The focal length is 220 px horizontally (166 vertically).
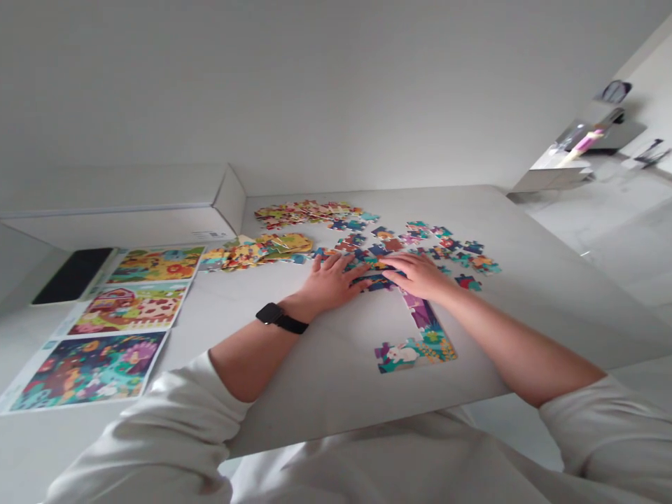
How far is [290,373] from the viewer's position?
337mm

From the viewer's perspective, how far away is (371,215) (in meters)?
0.626

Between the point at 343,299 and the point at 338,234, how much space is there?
0.252 metres

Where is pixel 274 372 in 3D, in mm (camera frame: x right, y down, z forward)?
(-89, 236, 328)

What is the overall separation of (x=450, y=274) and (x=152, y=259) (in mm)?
669

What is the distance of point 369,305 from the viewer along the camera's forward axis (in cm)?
42.2

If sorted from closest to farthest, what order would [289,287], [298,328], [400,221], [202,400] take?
1. [202,400]
2. [298,328]
3. [289,287]
4. [400,221]

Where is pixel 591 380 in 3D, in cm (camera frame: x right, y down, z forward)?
(33.2, 22.1, 24.2)

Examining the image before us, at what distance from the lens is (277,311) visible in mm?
349

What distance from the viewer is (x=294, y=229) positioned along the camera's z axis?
0.594 meters

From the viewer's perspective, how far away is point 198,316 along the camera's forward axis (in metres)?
0.441

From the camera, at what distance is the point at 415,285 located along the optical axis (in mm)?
383

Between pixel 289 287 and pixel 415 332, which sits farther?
pixel 289 287

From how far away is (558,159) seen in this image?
172.2 centimetres

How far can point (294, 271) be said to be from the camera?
507mm

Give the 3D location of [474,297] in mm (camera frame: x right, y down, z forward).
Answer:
(232, 102, 341)

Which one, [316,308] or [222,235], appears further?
[222,235]

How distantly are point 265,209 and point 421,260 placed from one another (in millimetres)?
452

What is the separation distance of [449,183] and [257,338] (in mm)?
813

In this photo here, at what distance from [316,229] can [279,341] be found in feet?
1.210

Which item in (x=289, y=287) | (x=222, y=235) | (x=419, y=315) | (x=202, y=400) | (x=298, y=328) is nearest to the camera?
(x=202, y=400)

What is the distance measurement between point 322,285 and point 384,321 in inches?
5.80
